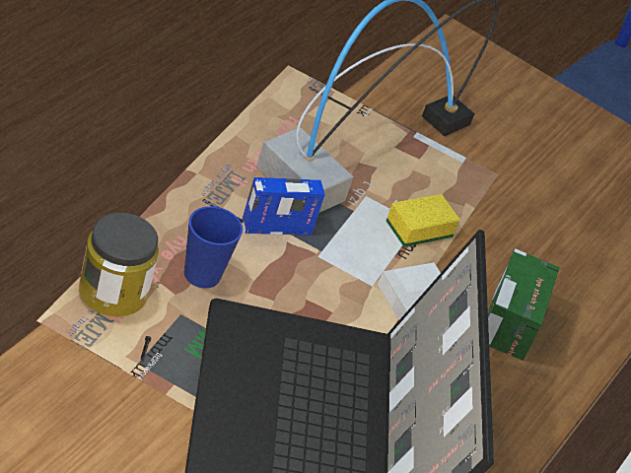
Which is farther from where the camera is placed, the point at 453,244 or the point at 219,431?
the point at 453,244

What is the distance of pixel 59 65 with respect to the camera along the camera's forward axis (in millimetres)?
3626

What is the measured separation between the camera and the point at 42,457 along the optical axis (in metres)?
1.718

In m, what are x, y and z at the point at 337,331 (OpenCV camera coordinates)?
(0.029, 0.123, 1.952)

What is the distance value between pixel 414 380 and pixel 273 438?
0.605ft

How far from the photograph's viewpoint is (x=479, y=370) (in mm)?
1681

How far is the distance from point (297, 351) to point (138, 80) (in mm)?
1869

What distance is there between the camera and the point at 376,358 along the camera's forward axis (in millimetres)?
1935

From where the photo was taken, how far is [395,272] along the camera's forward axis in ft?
6.672

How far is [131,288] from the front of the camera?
185.6 cm

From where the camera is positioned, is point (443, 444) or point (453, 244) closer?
point (443, 444)

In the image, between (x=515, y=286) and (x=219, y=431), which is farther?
(x=515, y=286)

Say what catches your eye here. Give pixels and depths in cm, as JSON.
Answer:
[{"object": "box", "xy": [520, 304], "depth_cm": 198.0}, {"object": "cup", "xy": [210, 244], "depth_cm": 189.7}]

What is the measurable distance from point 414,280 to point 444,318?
21.1 centimetres

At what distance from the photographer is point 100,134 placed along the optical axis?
137.27 inches

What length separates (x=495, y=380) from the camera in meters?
1.975

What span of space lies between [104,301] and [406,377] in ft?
1.263

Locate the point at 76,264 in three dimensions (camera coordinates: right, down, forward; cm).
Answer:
(-50.2, 5.9, 318.0)
